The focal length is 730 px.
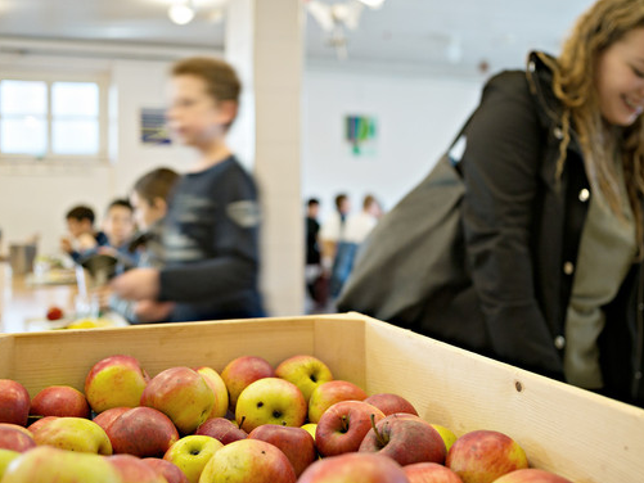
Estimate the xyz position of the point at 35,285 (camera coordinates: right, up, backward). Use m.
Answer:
(-1.62, -0.25, -4.20)

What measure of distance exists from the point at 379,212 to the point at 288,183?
20.6ft

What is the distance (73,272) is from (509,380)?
4280 mm

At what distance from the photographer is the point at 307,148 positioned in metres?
10.9

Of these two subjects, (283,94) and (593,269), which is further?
(283,94)

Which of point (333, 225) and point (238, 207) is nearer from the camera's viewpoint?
point (238, 207)

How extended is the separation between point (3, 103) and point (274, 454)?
10.1m

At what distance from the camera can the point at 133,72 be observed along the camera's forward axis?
995 centimetres

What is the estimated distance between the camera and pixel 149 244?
2.38 metres

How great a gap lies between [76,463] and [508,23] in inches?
344

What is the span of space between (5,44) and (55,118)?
1.12 meters

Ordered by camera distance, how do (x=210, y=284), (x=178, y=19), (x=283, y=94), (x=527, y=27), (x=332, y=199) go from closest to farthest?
1. (x=210, y=284)
2. (x=283, y=94)
3. (x=178, y=19)
4. (x=527, y=27)
5. (x=332, y=199)

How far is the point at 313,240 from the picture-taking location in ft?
28.2

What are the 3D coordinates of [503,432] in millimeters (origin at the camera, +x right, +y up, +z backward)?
(194, -204, -783)

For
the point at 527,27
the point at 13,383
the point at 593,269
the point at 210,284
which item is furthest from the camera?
the point at 527,27

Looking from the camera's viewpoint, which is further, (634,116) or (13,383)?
(634,116)

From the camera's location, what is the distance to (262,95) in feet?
14.2

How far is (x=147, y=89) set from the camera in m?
10.00

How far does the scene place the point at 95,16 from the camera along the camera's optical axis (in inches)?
325

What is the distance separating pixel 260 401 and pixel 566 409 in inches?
15.0

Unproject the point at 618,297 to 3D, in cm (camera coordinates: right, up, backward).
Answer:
(68, -13, -165)

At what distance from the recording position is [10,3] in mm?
7685

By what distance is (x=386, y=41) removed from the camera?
31.8 ft
